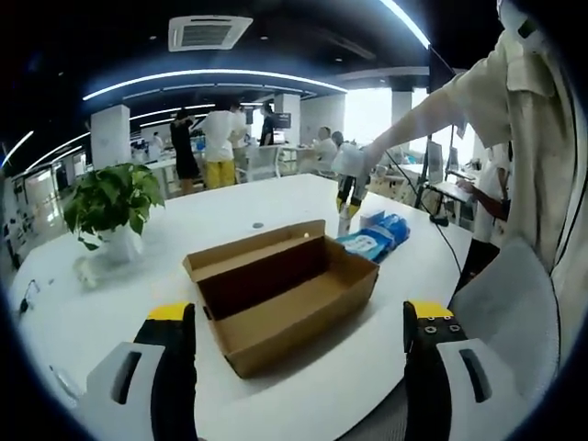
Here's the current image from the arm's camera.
1. Which of the two, point (304,326) or point (284,107), is further from the camera?
Point (284,107)
2. Which is at less depth: point (441,163) or point (211,107)?
Point (441,163)
3. How far is point (432,219) from me, looking through this camera?
71.9 cm
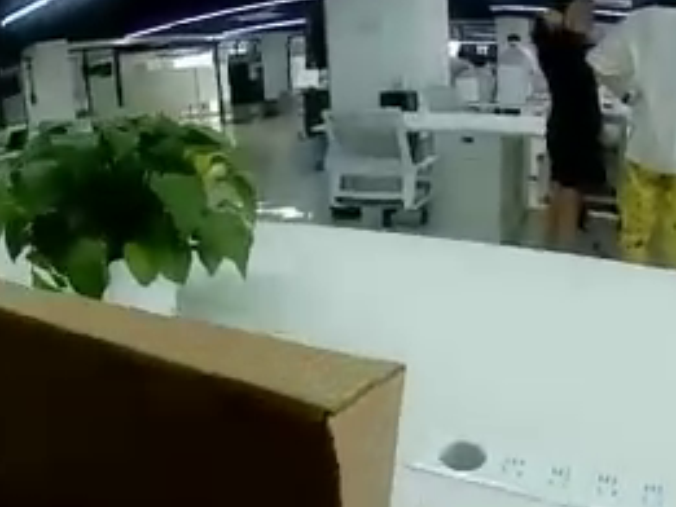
4. Which of the two, point (428,86) or point (672,298), is further from the camera?
Point (428,86)
5. Which is at less depth: point (102,63) or point (602,148)?
Point (602,148)
6. How far is point (203,29) from me, looking through this camera?
570.7 cm
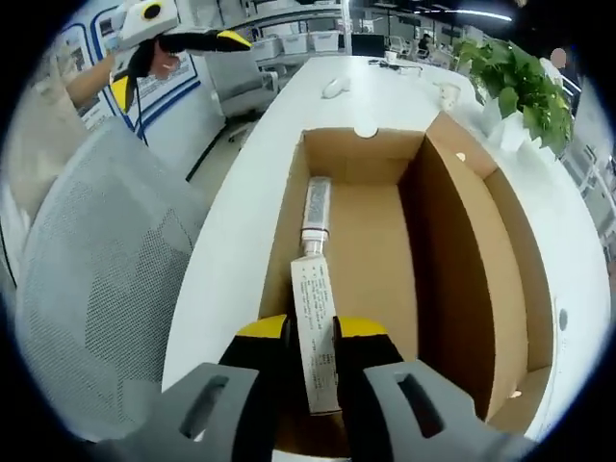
7. Which of the two, point (411,279) or point (463,346), is further from the camera?
Point (411,279)
8. Which is at less depth: point (180,324) or point (449,168)?
Point (449,168)
9. How far is point (298,81) from me, looking through this camera?
65.0 cm
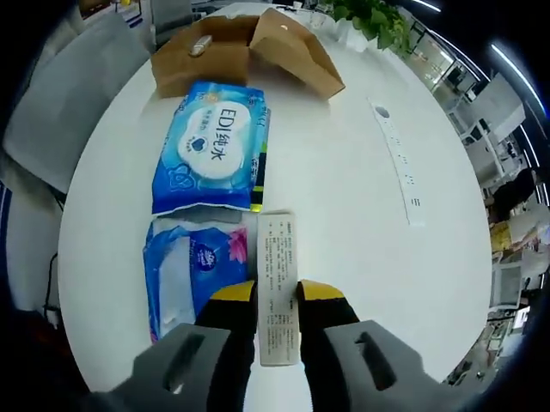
10. Which of the two, point (327,150) or point (215,125), is further from the camera?
Point (327,150)
11. Which is at less depth: point (254,63) or point (161,106)?
Point (161,106)
12. How far is point (284,294) from me, looking through this camera?
10.9 cm
